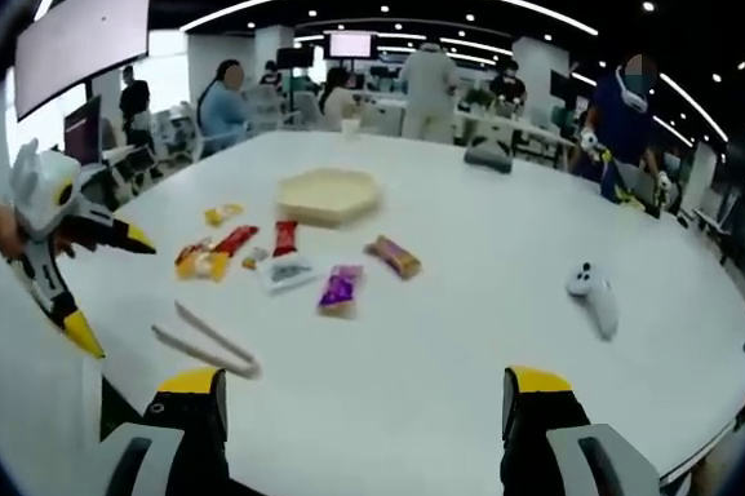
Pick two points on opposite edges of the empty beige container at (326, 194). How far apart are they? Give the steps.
Actual size ≈ 20.2 cm
Opposite edges: (276, 198), (381, 198)
Apparent size = 381 − 276 = 105 px
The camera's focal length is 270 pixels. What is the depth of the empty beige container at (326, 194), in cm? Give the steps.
Distance from the camera = focal length × actual size ÷ apparent size = 270 × 20.2 ÷ 105 = 51.9 cm
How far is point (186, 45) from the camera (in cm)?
347.7
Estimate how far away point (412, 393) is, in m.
0.220
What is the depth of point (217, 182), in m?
0.636
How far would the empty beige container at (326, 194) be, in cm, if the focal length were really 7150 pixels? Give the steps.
Distance from the camera = focal length × actual size ÷ apparent size = 7150 × 20.2 ÷ 105 = 1375.5 cm
